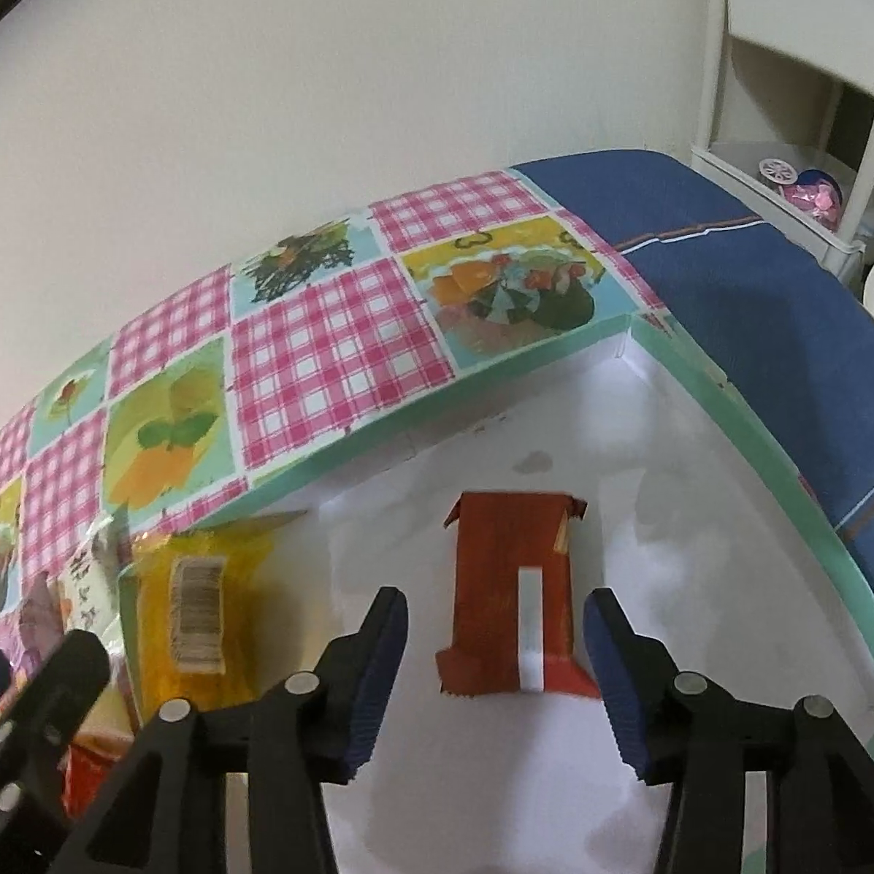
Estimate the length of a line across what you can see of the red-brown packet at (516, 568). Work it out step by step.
True size ~ 7.4 cm
Endpoints: (516, 692), (517, 492)
Size in pixels = sqrt((517 - 516)**2 + (692 - 492)**2) = 200 px
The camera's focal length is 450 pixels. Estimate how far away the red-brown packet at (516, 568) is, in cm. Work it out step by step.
Depth = focal length * true size / size in pixels = 450 * 7.4 / 200 = 16.6 cm
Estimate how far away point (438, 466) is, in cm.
20.7
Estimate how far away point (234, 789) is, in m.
0.141
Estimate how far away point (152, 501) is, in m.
0.213
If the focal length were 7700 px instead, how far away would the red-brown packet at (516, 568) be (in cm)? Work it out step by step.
Depth = focal length * true size / size in pixels = 7700 * 7.4 / 200 = 284.9 cm
